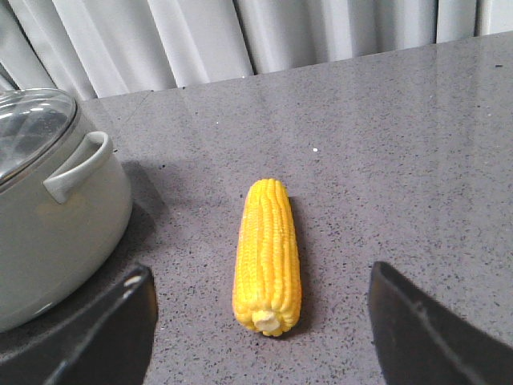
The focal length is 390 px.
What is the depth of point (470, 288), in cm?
28.8
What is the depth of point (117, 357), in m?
0.091
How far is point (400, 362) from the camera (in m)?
0.095
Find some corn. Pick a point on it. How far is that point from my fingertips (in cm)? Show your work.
Where the fingertips would meet: at (261, 290), depth: about 11.7 cm
Corn: at (266, 281), depth: about 27.9 cm
Forward = object depth - fingertip depth = 27.9 - 11.7 = 16.2 cm
Right of the fingertips: about 0.4 cm
Down from the fingertips: about 3.7 cm
Distance = sqrt(forward^2 + right^2 + down^2) = sqrt(16.2^2 + 0.4^2 + 3.7^2) = 16.6 cm
